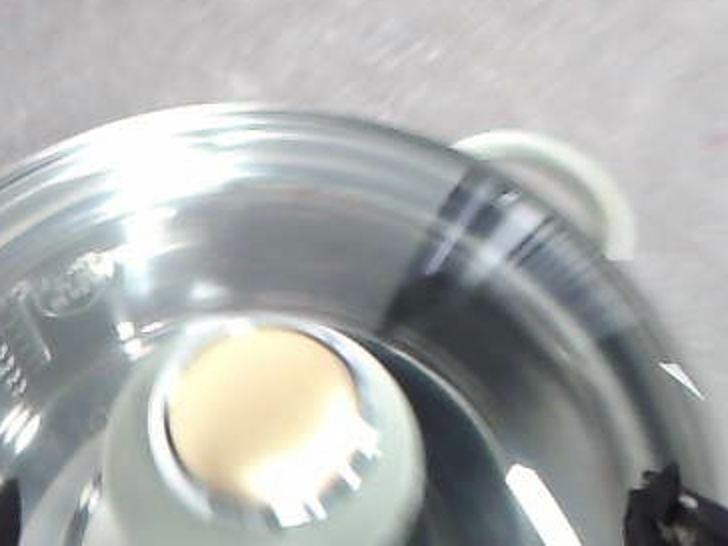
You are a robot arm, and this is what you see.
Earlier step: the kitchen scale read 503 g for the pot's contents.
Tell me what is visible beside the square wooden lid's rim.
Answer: The lid is round and glassy, not square wood; a pale curved handle is beside it.
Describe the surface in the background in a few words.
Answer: A pale grey, lightly mottled surface.
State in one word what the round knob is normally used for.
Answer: Lifting
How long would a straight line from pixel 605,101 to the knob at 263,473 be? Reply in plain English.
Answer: I get 14.5 inches.
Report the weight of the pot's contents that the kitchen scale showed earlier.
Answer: The kitchen scale showed 503 g.
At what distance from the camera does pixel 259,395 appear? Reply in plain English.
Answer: 7.4 inches from the camera.
